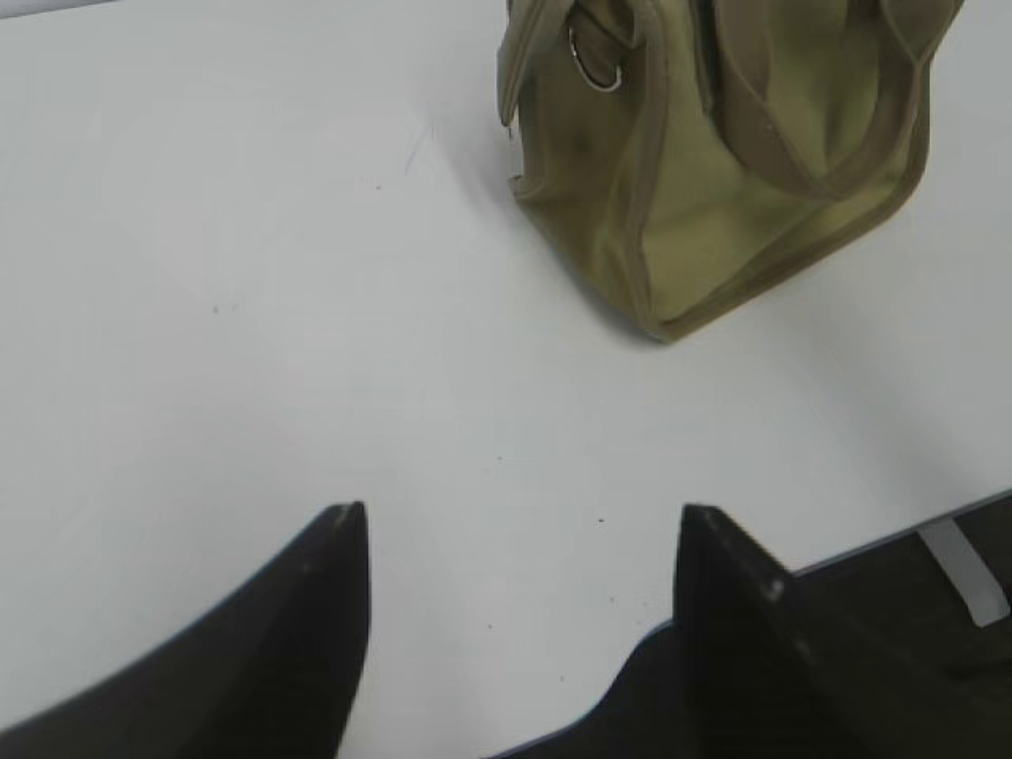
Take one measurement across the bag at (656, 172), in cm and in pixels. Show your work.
Real size ≈ 24.4 cm
Endpoints: (511, 172), (924, 172)
Size in pixels = 924 − 511 = 413 px
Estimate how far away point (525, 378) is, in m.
0.406
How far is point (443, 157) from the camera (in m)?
0.502
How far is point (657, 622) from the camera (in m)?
0.336
